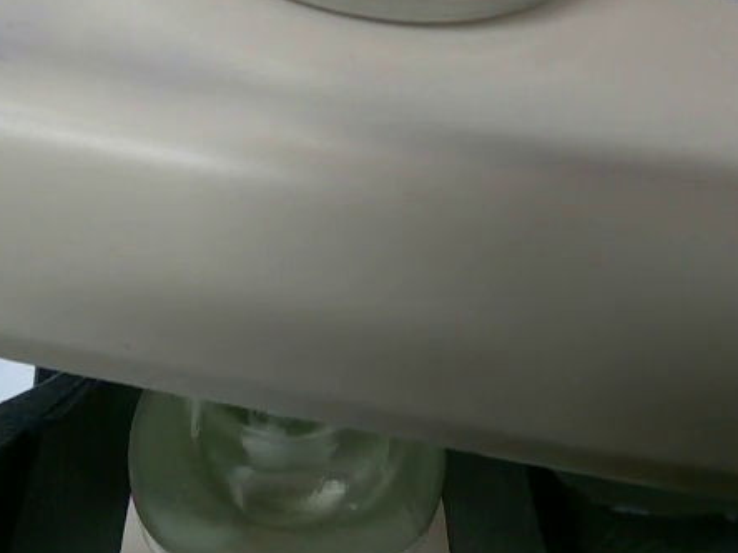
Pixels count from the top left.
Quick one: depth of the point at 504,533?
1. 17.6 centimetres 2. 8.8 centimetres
2
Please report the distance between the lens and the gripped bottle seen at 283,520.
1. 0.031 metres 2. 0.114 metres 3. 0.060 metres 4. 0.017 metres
2
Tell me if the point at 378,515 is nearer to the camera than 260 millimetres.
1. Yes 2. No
1
